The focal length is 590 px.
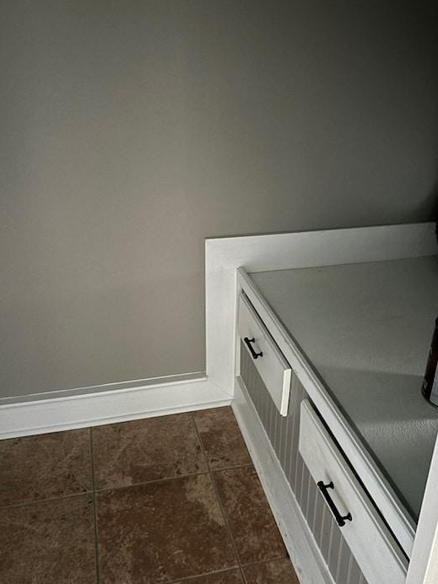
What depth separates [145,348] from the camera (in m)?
1.86

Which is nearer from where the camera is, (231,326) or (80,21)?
(80,21)

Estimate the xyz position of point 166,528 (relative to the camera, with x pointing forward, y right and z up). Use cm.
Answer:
(153, -14, -62)

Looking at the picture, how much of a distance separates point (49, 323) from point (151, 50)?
81cm

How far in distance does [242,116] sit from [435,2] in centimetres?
58

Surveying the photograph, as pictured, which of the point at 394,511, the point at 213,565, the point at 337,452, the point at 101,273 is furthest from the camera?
the point at 101,273

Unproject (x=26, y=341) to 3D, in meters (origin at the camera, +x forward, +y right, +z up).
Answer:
(1.75, -0.57, -0.15)

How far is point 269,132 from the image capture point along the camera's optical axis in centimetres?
164

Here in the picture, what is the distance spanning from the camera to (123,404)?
75.2 inches

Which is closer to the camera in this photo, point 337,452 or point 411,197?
point 337,452

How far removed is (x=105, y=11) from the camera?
144 centimetres

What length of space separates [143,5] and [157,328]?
90 cm

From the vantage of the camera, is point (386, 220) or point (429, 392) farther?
point (386, 220)

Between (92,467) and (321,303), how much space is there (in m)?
0.82

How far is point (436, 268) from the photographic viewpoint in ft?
5.90

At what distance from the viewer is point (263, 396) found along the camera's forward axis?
5.51 ft

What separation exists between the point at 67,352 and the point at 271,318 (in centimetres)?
67

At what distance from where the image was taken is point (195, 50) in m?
1.51

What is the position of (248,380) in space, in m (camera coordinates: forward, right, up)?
(1.83, 0.09, -0.27)

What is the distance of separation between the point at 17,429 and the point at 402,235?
1339 millimetres

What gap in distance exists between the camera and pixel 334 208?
5.83 feet

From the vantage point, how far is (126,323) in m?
1.81

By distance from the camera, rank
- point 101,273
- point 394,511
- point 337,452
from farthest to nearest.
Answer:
point 101,273 > point 337,452 > point 394,511
